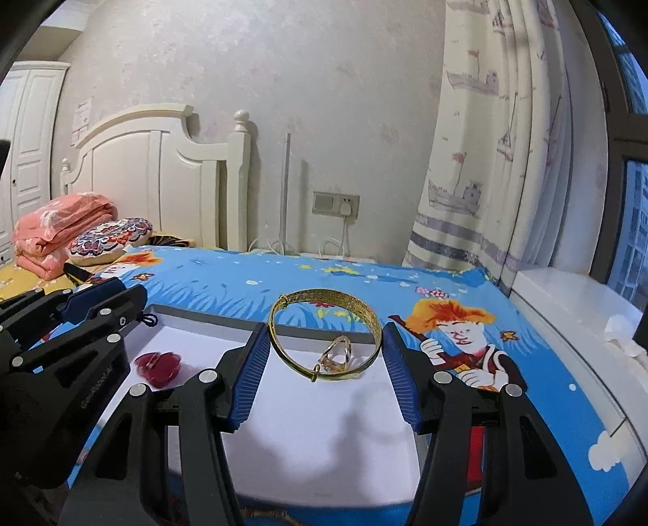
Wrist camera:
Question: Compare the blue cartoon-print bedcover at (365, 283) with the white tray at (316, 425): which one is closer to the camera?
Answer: The white tray.

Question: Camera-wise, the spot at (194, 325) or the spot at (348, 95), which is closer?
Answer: The spot at (194, 325).

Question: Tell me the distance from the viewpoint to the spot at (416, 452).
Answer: 5.2 in.

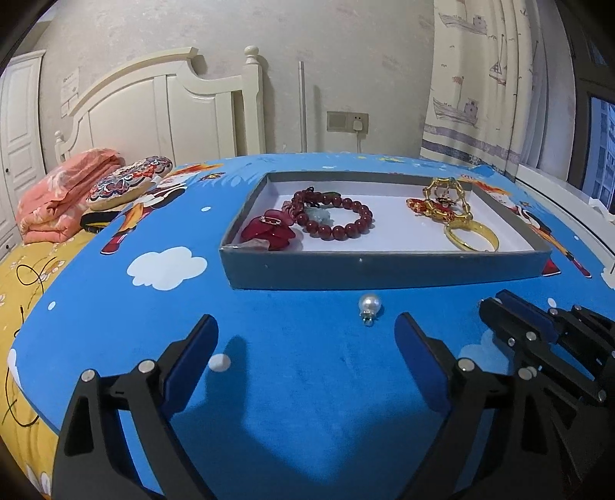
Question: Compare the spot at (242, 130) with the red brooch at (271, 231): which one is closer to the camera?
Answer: The red brooch at (271, 231).

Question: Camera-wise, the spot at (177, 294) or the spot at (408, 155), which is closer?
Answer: The spot at (177, 294).

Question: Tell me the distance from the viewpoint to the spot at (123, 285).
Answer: 6.3 in.

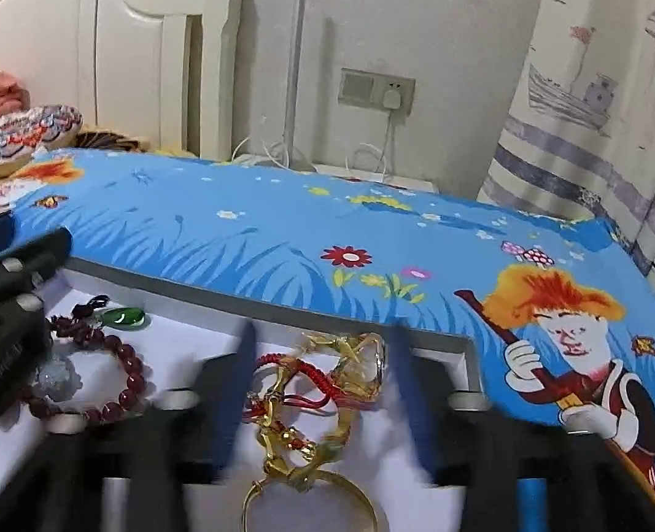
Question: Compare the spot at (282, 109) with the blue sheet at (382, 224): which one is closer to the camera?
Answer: The blue sheet at (382, 224).

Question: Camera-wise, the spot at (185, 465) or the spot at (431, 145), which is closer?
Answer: The spot at (185, 465).

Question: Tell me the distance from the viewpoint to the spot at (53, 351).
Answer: 7.2 in.

